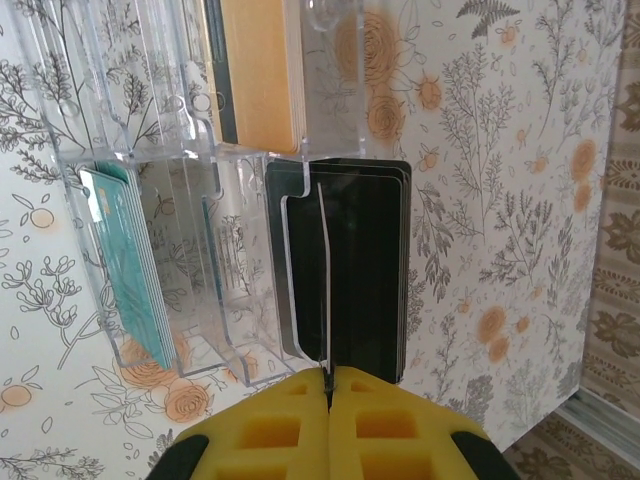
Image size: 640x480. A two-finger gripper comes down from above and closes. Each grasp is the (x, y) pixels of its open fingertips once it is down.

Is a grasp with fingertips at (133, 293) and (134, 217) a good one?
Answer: No

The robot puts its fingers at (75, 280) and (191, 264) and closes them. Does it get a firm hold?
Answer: Yes

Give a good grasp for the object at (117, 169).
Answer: [[88, 265], [175, 247]]

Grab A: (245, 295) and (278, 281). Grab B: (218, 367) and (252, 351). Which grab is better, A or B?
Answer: B

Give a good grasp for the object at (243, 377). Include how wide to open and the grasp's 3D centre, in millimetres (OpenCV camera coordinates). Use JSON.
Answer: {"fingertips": [[216, 379], [260, 357]], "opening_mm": 30, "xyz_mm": [-54, 82, 249]}

